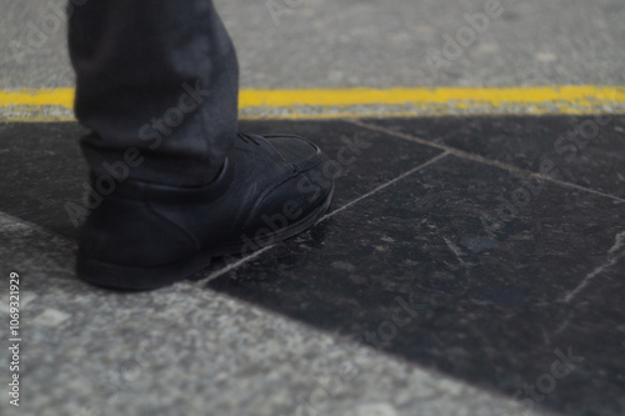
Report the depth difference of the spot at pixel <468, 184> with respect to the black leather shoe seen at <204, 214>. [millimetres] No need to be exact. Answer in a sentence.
Depth-wise, the spot at pixel <468, 184> exceeds the black leather shoe seen at <204, 214> by 261 mm.
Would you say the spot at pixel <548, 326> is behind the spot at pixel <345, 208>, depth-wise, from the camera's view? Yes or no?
No.
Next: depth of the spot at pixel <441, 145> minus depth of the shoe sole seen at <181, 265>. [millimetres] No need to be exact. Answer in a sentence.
The camera's distance to the spot at pixel <441, 145> is greater than its distance to the shoe sole seen at <181, 265> by 387 mm.
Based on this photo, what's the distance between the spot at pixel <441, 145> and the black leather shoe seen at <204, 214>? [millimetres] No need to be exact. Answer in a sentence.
The distance from the spot at pixel <441, 145> to the black leather shoe seen at <204, 214> is 480 mm.
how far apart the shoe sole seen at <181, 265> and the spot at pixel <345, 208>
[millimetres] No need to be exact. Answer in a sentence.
The direct distance between the shoe sole seen at <181, 265> and the spot at pixel <345, 208> works out to 252 mm.
